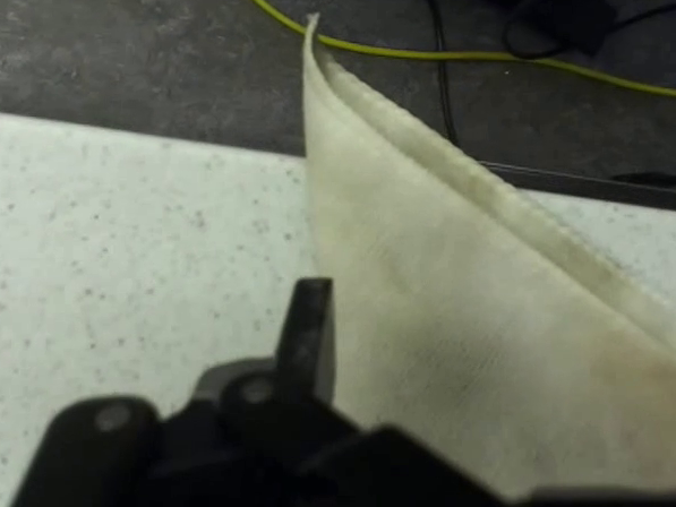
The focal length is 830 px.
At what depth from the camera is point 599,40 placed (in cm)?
107.1

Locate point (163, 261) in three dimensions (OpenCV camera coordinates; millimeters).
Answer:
(-51, 2, 251)

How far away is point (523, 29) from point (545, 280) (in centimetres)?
91.8

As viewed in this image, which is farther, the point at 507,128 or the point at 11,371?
the point at 507,128

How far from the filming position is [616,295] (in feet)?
0.84

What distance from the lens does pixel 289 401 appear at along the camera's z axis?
0.379 ft

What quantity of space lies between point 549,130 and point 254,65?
409mm

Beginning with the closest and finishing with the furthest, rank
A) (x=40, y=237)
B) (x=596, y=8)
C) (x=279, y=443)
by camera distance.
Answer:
(x=279, y=443) → (x=40, y=237) → (x=596, y=8)

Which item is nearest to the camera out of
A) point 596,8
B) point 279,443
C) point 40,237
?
point 279,443

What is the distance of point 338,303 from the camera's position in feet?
0.83

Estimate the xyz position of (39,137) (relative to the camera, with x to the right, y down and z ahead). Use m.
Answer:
(-0.085, -0.034, 0.242)

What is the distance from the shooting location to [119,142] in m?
0.24

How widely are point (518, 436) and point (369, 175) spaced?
92 millimetres

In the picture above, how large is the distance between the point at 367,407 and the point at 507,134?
90.7cm

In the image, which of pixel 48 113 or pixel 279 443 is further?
pixel 48 113

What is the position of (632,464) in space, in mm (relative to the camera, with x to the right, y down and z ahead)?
(92, 66, 259)

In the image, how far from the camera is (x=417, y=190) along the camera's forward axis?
24.4cm

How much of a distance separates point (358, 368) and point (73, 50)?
94.3cm

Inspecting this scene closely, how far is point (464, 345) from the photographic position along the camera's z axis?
0.827 ft

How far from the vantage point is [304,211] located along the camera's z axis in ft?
0.83

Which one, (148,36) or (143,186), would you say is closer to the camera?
(143,186)

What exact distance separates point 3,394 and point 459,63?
0.93 metres

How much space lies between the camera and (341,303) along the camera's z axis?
0.25 m
